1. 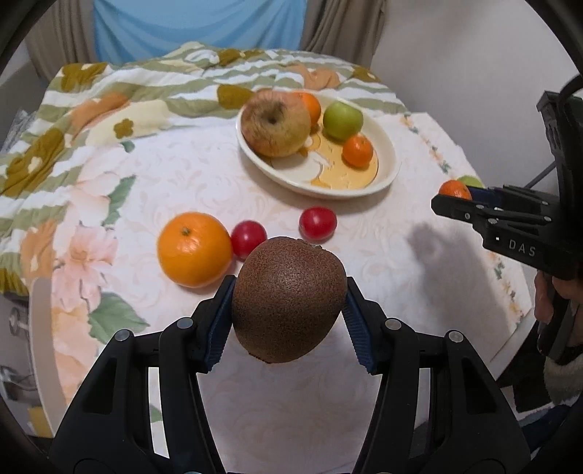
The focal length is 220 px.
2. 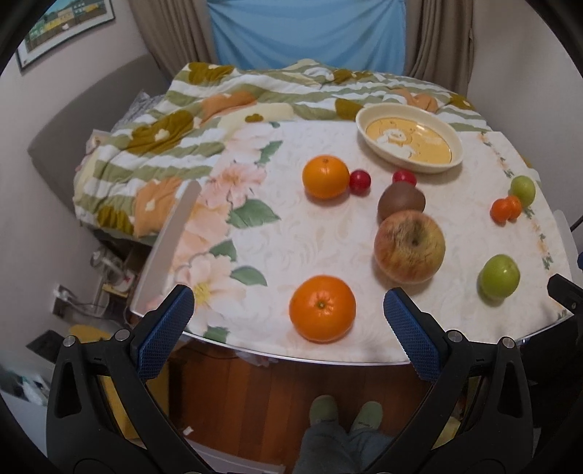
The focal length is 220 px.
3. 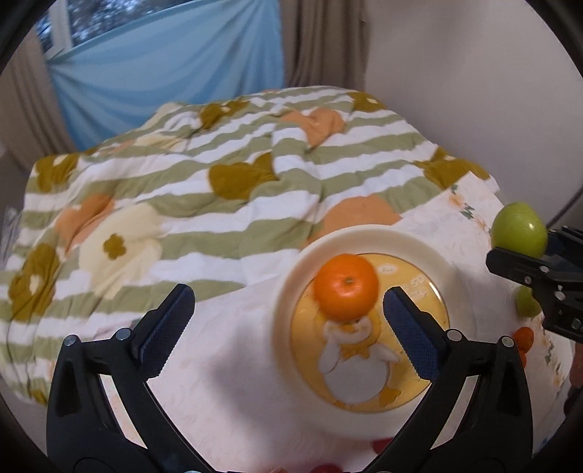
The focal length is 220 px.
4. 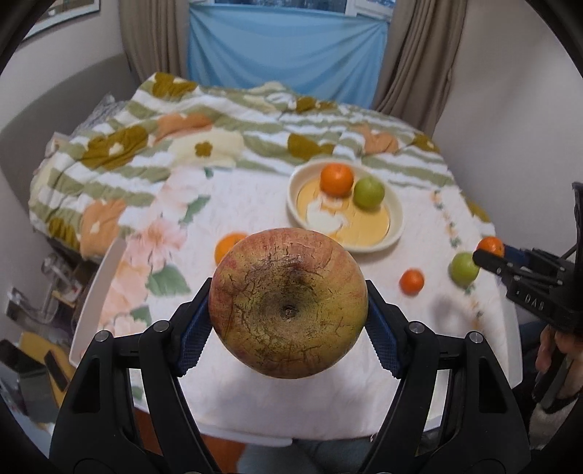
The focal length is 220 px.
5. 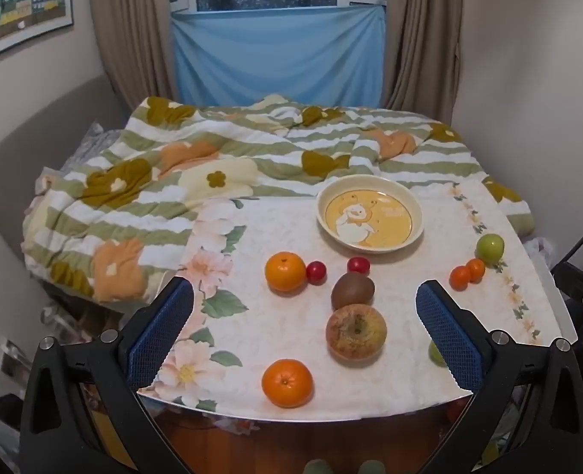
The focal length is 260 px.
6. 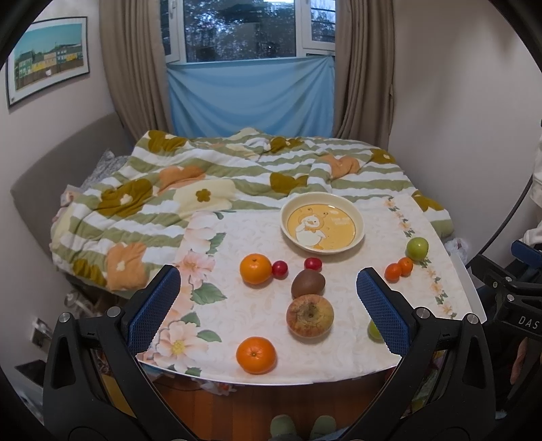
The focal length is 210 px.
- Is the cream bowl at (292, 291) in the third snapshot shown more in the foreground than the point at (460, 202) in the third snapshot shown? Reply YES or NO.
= YES
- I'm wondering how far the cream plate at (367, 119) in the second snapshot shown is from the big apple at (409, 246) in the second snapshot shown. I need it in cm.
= 28.3
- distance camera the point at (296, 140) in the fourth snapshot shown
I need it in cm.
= 75.4
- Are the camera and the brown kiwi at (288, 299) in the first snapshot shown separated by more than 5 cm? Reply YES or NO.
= YES
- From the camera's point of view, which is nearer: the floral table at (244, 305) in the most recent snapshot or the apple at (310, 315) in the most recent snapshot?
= apple
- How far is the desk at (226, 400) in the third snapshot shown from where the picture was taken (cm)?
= 14.6
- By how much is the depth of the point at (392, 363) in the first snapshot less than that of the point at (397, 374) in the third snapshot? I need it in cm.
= 9.7
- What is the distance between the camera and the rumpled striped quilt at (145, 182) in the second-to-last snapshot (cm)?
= 90.5
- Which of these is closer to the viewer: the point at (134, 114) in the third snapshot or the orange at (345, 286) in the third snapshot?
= orange at (345, 286) in the third snapshot
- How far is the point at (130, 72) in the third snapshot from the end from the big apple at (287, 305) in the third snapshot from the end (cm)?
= 177.1
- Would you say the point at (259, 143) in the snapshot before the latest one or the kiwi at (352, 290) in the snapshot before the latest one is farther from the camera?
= point at (259, 143) in the snapshot before the latest one
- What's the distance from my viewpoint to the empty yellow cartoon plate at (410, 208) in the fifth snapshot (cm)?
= 46.2
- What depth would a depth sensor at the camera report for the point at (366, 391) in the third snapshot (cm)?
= 14.3
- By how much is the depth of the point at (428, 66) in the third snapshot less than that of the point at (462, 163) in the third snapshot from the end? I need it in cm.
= 28.0
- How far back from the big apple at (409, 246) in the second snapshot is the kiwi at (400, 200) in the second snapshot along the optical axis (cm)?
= 5.2
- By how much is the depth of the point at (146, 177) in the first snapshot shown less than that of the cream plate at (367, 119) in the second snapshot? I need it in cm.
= 14.9
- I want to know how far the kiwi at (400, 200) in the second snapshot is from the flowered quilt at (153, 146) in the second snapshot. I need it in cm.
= 91.7
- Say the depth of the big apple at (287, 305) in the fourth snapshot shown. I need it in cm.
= 7.7
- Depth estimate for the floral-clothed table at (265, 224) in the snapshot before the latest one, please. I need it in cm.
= 47.8
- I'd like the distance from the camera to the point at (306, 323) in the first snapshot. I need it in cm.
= 8.7
